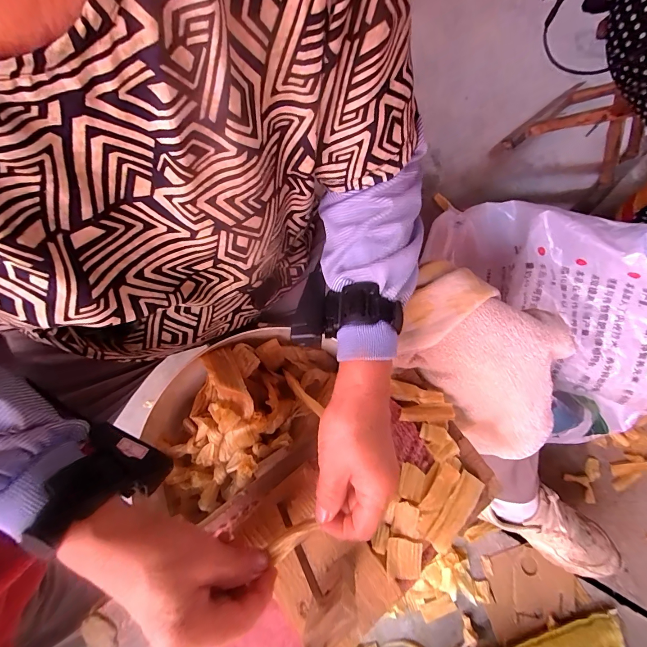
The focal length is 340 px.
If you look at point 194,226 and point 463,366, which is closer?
point 194,226

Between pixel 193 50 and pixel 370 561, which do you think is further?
pixel 370 561

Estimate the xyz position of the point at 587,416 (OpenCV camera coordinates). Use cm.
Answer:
(50.2, 17.5, 63.7)

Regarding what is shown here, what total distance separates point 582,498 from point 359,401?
0.66 m

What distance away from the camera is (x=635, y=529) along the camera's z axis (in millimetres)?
637

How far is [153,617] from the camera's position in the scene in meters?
0.23

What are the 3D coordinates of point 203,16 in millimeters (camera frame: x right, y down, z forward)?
(-52, -135, 146)

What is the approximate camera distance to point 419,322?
0.36m

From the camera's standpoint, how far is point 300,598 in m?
0.31

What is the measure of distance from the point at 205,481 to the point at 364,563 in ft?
0.64

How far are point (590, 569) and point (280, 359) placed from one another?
581mm

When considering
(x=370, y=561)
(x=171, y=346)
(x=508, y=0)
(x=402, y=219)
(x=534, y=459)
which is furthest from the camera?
(x=508, y=0)

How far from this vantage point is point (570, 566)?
0.55 m

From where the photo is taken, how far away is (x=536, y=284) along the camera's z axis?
591 mm

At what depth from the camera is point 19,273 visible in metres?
0.20

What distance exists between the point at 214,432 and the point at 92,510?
156 millimetres

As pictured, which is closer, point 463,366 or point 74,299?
point 74,299

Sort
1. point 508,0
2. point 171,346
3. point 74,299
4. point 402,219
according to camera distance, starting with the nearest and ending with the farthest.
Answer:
point 74,299, point 402,219, point 171,346, point 508,0

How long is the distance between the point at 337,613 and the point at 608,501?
27.68 inches

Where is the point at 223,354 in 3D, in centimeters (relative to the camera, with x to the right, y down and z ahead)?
(-11.6, 3.5, 40.5)

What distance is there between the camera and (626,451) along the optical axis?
66.9 cm

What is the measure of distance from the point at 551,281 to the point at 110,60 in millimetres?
666

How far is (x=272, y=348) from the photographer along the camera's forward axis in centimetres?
43.3
